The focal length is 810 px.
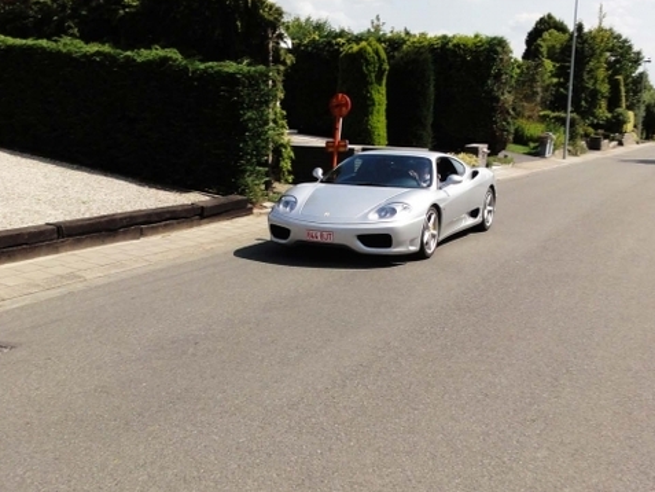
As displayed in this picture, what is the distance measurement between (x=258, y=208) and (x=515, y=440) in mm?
9710

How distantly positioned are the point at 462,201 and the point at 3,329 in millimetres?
6353

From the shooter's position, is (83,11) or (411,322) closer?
(411,322)

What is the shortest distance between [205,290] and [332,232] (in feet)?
6.09

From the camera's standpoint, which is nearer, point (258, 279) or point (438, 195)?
point (258, 279)

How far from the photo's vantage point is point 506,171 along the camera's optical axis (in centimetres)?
2755

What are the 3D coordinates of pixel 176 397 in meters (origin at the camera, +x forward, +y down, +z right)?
(4.87, 0.92, -0.92)

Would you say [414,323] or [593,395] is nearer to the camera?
[593,395]

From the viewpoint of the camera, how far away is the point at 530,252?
10.4 m

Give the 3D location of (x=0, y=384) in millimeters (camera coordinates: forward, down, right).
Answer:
(5098, 875, -2070)

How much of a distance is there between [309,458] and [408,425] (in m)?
0.71

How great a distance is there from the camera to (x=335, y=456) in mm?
4065

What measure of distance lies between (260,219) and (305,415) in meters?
8.28

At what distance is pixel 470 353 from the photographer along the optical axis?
5.86 meters

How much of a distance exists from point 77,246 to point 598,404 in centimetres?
660

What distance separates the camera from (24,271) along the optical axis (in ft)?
27.3

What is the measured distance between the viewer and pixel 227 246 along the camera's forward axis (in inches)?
406

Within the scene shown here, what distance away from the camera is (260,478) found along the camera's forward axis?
12.5 ft

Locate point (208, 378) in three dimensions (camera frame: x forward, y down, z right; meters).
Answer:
(5.22, 0.86, -0.78)

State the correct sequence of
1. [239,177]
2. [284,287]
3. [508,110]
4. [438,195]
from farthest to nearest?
[508,110]
[239,177]
[438,195]
[284,287]

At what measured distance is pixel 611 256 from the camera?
1025 cm

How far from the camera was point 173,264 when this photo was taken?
9.12 m

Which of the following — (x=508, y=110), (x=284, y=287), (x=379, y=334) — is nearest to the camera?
(x=379, y=334)
